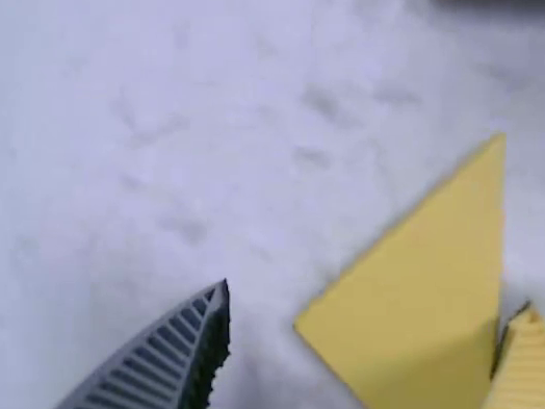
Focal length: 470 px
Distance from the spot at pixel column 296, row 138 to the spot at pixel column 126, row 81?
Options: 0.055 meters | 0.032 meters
0.055 meters
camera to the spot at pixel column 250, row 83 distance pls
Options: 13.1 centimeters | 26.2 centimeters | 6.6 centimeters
13.1 centimeters
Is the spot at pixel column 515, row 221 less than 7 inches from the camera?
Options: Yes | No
Yes
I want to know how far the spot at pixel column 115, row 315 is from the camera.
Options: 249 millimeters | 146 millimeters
146 millimeters
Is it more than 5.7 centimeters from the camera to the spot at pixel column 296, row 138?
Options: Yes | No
Yes
